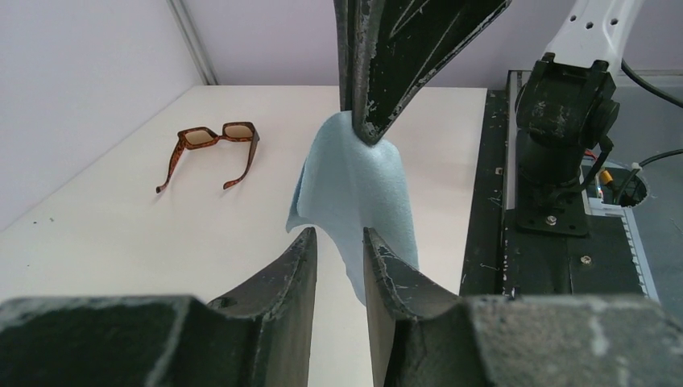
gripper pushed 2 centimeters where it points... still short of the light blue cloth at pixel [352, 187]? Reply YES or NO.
NO
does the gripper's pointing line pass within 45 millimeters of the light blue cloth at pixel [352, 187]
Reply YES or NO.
YES
